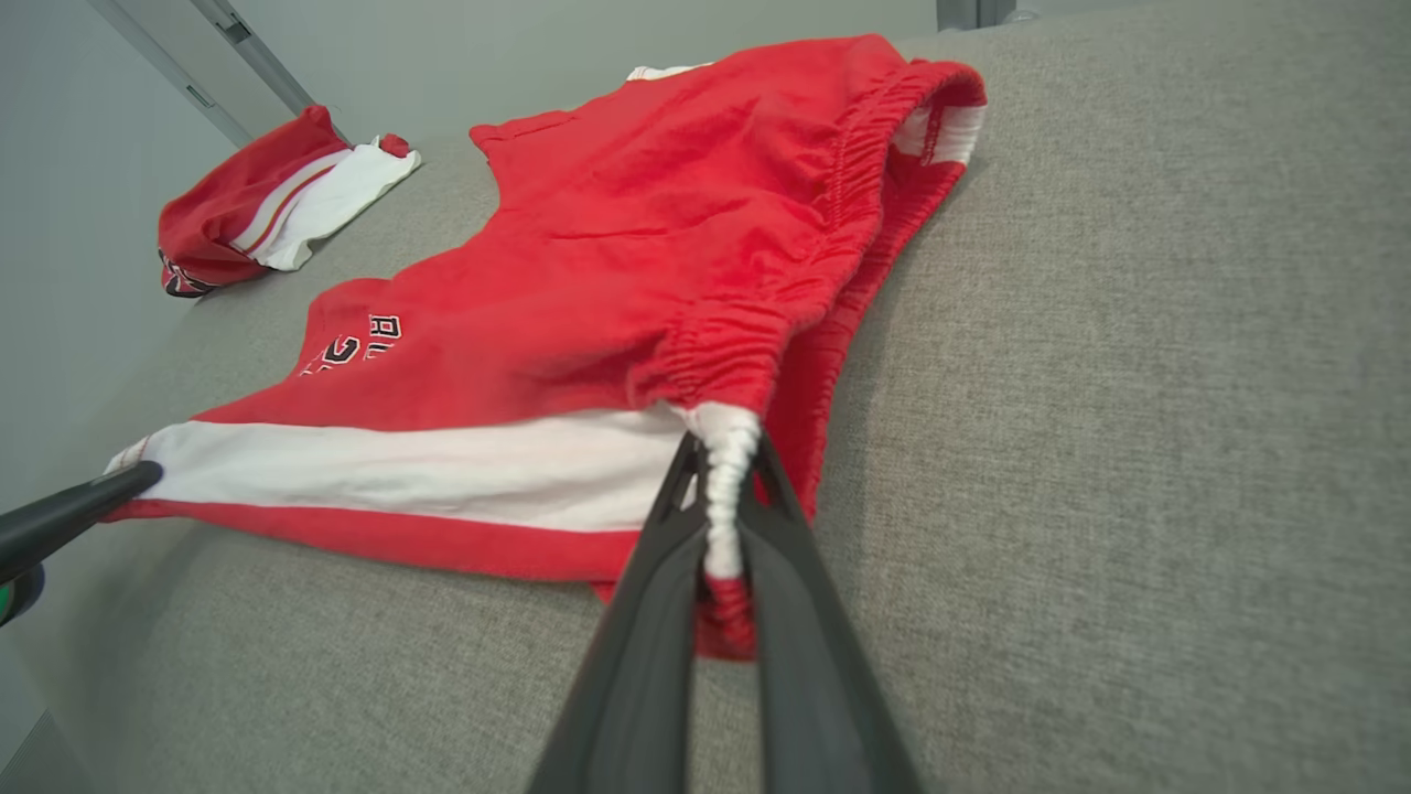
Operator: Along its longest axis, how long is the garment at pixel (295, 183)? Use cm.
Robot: 18.2 centimetres
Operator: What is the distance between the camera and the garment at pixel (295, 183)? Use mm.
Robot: 398 millimetres
